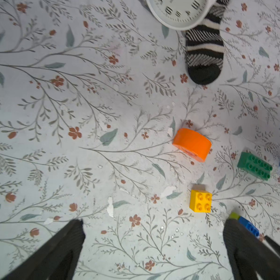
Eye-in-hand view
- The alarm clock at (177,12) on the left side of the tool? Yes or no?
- No
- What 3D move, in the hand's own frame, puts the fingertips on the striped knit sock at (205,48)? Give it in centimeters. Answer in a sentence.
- Seen from the gripper's frame, the fingertips reach the striped knit sock at (205,48) by moving 8.8 cm right, 9.7 cm up and 26.6 cm forward.
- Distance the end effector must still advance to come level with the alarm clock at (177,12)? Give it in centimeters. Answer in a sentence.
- In the pointing direction, the distance still to close between the jaws and the alarm clock at (177,12) is 24.9 cm.
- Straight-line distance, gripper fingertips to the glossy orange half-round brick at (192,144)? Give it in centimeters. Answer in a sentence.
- The glossy orange half-round brick at (192,144) is located 17.5 cm from the end effector's fingertips.
